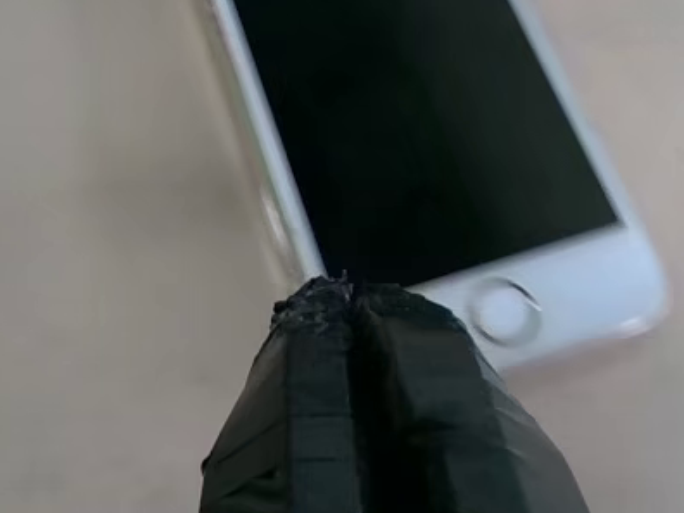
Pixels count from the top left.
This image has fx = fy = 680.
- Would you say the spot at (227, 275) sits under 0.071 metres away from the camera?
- No.
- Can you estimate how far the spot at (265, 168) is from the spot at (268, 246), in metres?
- ~0.015 metres.
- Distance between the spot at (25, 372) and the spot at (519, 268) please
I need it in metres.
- ~0.094 metres.
